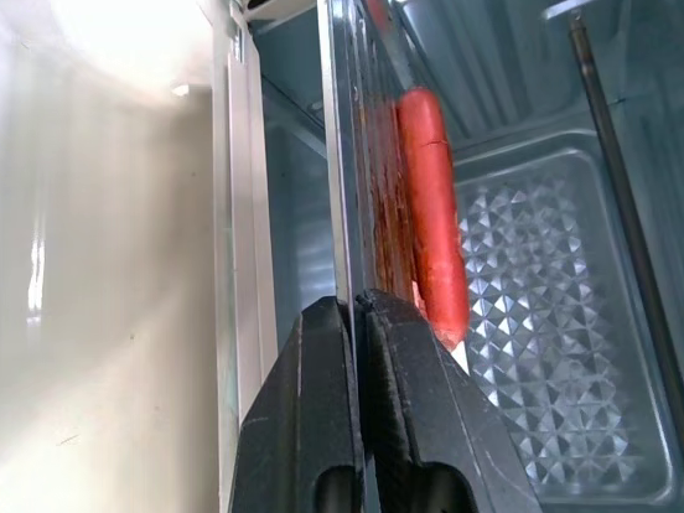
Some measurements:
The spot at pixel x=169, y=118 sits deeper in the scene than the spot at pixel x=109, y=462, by 0.072 meters.
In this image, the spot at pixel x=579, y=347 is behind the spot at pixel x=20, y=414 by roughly 0.130 meters.
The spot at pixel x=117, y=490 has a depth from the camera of 0.161 meters.
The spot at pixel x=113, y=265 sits 0.185 meters from the camera.
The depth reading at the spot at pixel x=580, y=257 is 0.286 meters.
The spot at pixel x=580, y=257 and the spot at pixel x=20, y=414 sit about 0.279 meters from each other.
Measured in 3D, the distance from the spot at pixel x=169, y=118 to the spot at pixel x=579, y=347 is 0.246 meters.
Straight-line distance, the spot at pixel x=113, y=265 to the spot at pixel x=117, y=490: 0.081 meters.
